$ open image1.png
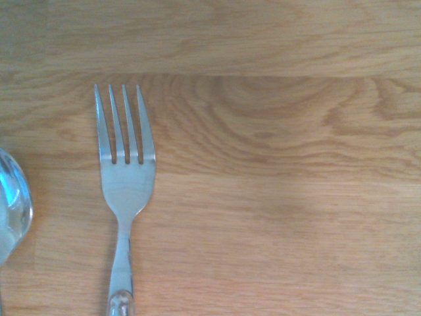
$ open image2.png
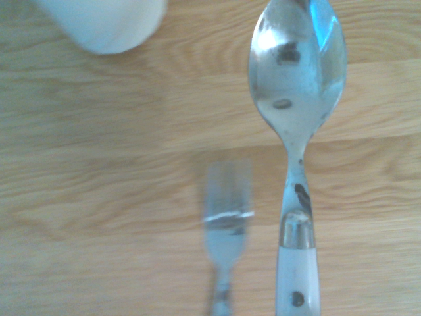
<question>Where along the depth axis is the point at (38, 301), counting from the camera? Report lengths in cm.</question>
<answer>25.4 cm.</answer>
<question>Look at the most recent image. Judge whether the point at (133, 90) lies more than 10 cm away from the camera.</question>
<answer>Yes.</answer>
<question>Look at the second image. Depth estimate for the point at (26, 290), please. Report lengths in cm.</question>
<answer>25.6 cm.</answer>
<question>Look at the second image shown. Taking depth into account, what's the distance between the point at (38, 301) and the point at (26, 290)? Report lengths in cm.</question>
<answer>1.0 cm.</answer>
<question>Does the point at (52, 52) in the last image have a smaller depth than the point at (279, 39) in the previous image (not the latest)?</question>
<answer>No.</answer>
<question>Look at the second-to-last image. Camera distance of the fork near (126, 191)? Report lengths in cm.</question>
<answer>19.9 cm.</answer>
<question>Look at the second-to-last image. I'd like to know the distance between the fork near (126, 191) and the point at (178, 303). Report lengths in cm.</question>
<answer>6.1 cm.</answer>
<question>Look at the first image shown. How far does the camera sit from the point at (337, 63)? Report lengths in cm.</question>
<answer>20.1 cm.</answer>
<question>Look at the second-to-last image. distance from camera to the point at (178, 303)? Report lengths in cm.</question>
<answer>19.9 cm.</answer>
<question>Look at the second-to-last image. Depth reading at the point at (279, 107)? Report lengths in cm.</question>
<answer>20.1 cm.</answer>
